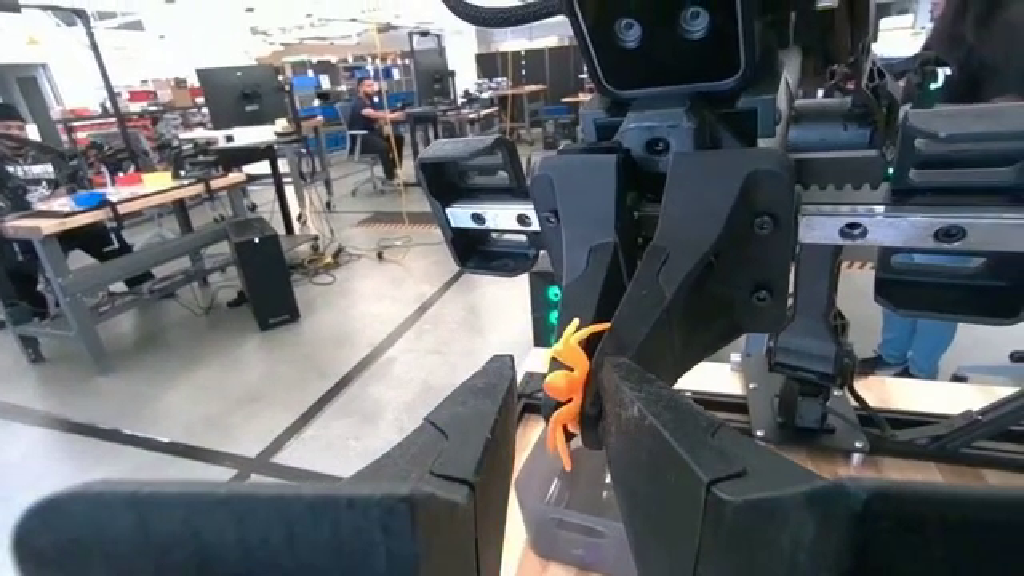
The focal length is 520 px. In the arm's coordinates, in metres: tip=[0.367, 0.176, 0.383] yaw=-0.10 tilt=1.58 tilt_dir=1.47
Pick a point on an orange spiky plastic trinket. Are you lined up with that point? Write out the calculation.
Orange spiky plastic trinket: at (564, 389)
Going straight down, the gripper lands at: (567, 430)
Offset right in the image ≈ 0.000 m
Offset up in the image ≈ 0.007 m
Image right, in the arm's axes = (cos(yaw), sin(yaw)) = (cos(-0.10), sin(-0.10)) = (0.995, -0.100)
Image up, in the arm's axes = (-sin(yaw), cos(yaw)) = (0.100, 0.995)
Move = offset right × image right + offset up × image up = 0.000 × (0.995, -0.100) + 0.007 × (0.100, 0.995) = (0.001, 0.007) m
Goal = tip + move = (0.367, 0.176) + (0.001, 0.007) = (0.368, 0.183) m
Distance to move = √(0.001² + 0.007²) = 0.007 m
Lined up (within 0.02 m)? 0.007 < 0.02, so yes
